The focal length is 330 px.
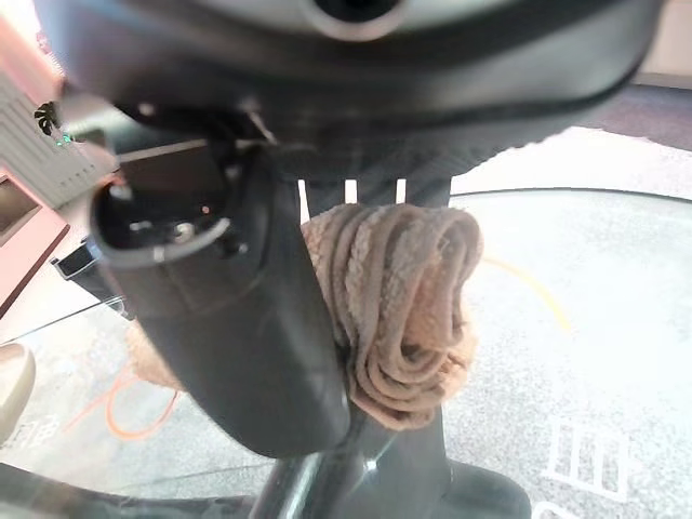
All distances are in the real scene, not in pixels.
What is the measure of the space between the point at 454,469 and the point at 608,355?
0.079 m

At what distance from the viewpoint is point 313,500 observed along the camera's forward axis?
115mm

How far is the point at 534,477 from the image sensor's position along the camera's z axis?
11.6 cm

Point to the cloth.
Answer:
(404,302)

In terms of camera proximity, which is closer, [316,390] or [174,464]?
[316,390]

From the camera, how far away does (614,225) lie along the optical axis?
176mm

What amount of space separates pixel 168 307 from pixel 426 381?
0.066 meters

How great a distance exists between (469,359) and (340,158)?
6.7 cm

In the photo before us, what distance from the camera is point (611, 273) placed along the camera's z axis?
0.159m

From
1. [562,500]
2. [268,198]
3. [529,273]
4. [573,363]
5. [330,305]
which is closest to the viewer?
[268,198]

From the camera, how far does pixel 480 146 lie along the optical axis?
61 millimetres

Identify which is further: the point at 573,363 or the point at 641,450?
the point at 573,363

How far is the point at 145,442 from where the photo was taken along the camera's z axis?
21.0 cm

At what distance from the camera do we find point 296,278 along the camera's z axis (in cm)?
6.6

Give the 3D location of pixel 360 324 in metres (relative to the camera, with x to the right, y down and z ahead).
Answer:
(0.004, 0.013, 0.081)

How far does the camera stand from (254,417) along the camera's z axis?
2.91 inches

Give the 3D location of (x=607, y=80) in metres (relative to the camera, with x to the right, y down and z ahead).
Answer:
(0.041, -0.029, 0.050)

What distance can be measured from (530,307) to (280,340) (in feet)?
0.474
